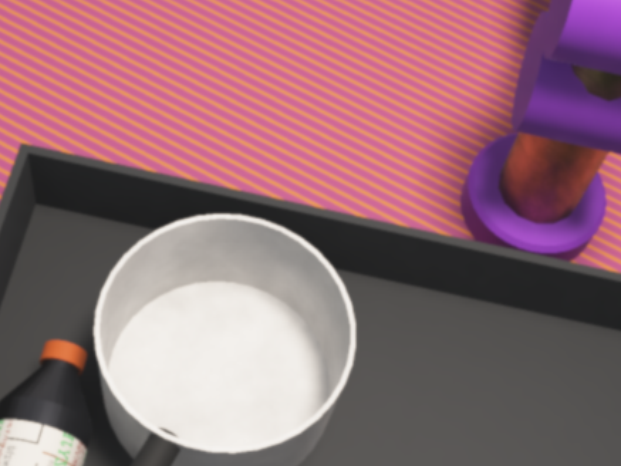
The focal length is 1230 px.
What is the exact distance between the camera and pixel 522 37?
1.07 m

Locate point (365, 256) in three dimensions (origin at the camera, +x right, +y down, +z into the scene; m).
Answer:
(0.041, 0.017, 0.912)

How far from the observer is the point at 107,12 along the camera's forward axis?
103.5 cm

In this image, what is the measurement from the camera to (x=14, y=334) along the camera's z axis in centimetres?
88.1

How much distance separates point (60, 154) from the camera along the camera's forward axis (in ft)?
2.87

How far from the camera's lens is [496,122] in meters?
1.02

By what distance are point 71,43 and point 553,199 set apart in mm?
413

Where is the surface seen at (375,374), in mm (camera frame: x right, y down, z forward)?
(48, 103, 898)

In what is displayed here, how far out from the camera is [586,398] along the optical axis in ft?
2.98

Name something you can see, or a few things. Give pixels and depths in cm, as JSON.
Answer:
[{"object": "pot", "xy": [208, 375], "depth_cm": 87.8}]

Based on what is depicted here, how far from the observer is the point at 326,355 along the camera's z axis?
0.89 meters

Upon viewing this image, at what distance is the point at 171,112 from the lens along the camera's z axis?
993mm
